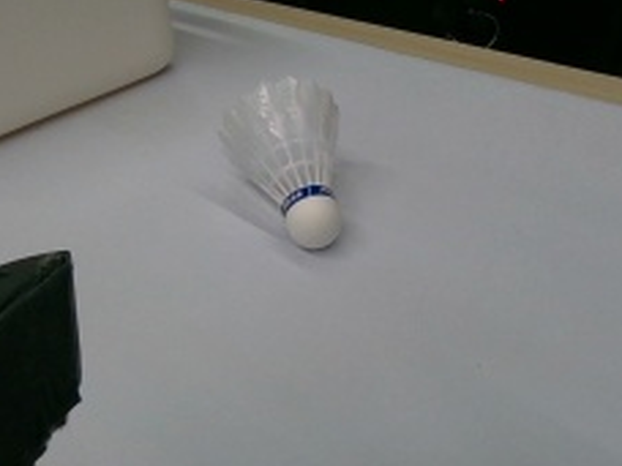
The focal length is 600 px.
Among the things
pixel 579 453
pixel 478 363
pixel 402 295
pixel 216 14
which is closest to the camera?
pixel 579 453

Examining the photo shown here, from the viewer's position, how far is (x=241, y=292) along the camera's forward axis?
0.250 m

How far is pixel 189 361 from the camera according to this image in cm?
22.2

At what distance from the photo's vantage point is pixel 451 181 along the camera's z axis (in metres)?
0.306

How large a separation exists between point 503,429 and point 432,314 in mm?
54

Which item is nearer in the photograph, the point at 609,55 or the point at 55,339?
the point at 55,339

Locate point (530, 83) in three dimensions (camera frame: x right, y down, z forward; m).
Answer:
(0.148, -0.101, 0.398)

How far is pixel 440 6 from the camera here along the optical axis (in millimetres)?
1486

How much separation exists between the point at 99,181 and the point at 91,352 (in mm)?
131

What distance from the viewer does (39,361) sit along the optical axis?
0.065 m

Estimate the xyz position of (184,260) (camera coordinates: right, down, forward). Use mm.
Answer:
(-58, 12, 271)

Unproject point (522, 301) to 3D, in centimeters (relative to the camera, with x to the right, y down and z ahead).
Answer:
(8.3, 2.7, 23.3)

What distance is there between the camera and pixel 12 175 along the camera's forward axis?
0.343 meters

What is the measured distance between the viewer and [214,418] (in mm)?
201

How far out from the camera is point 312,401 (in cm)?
20.4

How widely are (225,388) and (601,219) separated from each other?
0.607 ft

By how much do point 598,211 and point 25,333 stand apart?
271 mm

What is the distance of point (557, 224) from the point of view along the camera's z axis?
0.887 ft

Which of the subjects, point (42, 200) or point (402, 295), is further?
point (42, 200)

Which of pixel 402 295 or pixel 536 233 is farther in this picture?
pixel 536 233

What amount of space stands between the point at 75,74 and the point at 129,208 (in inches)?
5.36

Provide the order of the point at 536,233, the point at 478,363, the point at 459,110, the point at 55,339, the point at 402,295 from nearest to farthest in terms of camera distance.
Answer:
the point at 55,339 < the point at 478,363 < the point at 402,295 < the point at 536,233 < the point at 459,110

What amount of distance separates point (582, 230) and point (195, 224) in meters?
0.180
